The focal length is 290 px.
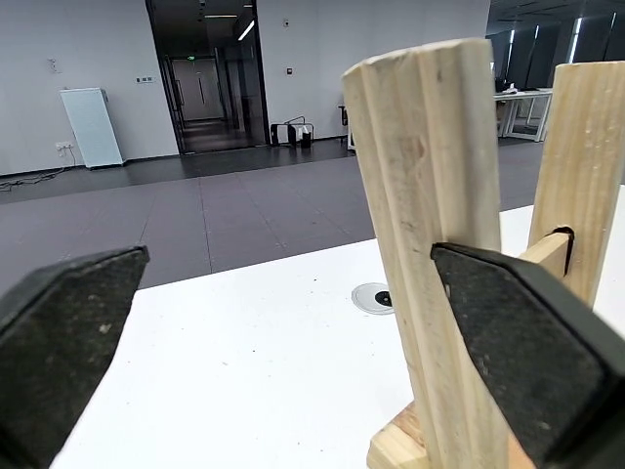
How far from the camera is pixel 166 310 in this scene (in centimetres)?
34.9

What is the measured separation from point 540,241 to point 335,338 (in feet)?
0.614

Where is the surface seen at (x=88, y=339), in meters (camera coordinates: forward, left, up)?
(0.069, 0.052, -0.022)

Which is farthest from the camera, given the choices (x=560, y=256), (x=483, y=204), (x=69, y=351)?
(x=560, y=256)

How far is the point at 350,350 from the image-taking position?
0.278 metres

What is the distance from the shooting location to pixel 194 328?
0.317m

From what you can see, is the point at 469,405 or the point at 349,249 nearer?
the point at 469,405

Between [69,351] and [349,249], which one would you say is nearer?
[69,351]

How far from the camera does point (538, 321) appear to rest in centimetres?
5.5

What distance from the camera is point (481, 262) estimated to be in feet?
0.230

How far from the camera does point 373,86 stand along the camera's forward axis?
9.0cm

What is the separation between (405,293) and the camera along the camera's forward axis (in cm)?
10.7

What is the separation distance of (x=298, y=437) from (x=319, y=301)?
0.156m

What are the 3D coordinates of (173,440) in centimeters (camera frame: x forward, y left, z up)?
(21.3, 9.8, -13.9)

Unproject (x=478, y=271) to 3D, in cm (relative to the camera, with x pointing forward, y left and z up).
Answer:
(7.1, -4.0, -0.6)

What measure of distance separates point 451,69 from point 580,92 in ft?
0.493

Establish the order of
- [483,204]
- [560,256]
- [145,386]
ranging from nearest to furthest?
[483,204] < [560,256] < [145,386]

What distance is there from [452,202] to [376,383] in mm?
199

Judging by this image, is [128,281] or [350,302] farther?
[350,302]

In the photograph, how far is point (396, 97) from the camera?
87 mm

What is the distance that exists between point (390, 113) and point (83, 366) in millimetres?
104

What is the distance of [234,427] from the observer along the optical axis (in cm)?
21.9

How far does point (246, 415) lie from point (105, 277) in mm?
194
